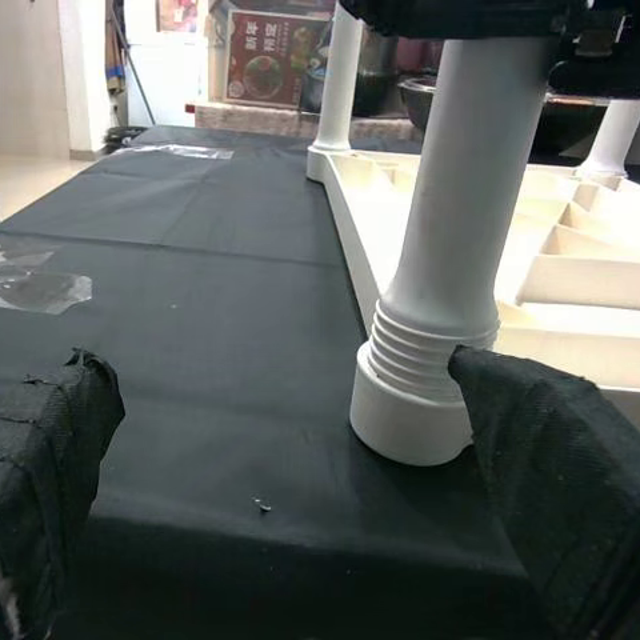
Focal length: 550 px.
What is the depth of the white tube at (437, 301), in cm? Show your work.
Real size ≈ 15.8 cm
Endpoints: (398, 460), (504, 39)
Size in pixels = sqrt((504 - 398)^2 + (460 - 39)^2) = 434 px
Depth = focal length * real size / size in pixels = 550 * 15.8 / 434 = 20.0 cm
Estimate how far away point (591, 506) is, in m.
0.067
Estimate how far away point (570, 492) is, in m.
0.071
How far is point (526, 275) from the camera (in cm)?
38.7
